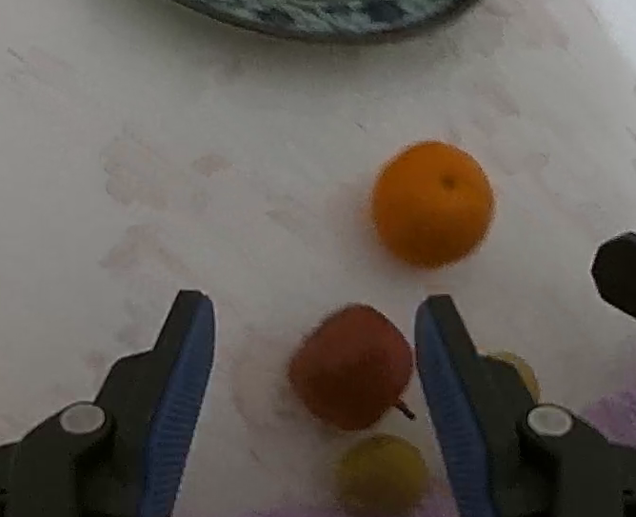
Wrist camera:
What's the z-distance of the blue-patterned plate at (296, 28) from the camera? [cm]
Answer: 16.9 centimetres
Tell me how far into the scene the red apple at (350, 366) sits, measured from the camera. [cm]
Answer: 14.0 centimetres
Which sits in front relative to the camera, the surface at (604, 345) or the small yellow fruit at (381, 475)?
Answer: the small yellow fruit at (381, 475)
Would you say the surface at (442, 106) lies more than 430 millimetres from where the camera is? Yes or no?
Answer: no
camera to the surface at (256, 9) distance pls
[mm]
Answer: 170 millimetres
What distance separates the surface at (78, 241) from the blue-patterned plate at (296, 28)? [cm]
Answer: 9.1 centimetres
